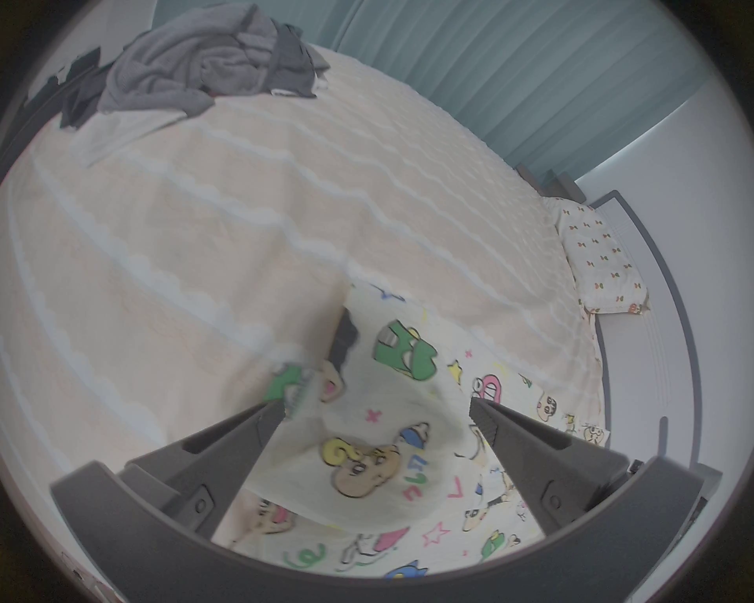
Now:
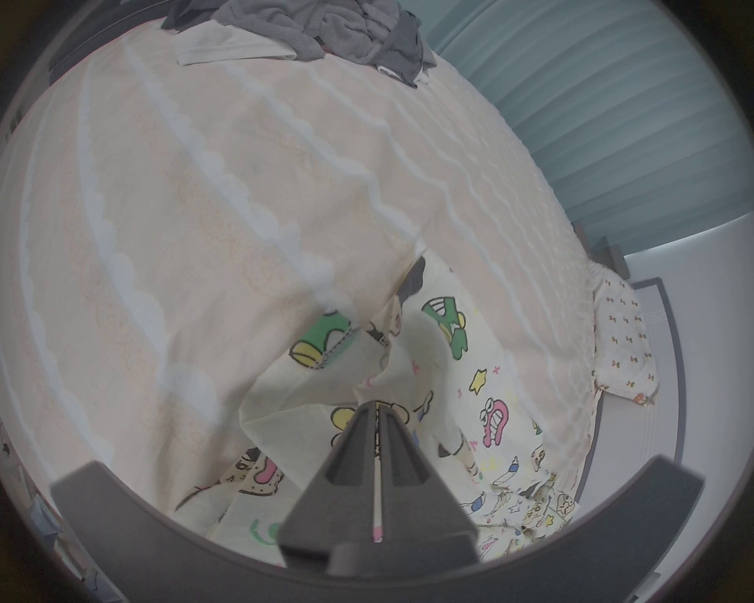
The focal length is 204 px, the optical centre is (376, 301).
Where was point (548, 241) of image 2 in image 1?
[493, 198]
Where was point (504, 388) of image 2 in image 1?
[485, 363]
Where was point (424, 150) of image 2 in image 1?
[334, 163]
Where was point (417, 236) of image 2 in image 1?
[346, 259]
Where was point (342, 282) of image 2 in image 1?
[286, 333]
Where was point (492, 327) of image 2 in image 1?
[452, 311]
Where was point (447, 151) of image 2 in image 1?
[360, 153]
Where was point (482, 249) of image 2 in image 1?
[420, 239]
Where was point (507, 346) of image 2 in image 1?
[473, 322]
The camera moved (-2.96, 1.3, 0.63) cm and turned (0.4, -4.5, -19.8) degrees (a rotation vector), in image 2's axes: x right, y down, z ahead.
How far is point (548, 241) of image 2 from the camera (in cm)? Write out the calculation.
In image 1: (493, 198)
Lens distortion: too large to triangulate
Estimated depth: about 36.0 cm
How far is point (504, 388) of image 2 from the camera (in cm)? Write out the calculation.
In image 1: (485, 363)
Lens distortion: too large to triangulate
Estimated depth: about 16.5 cm
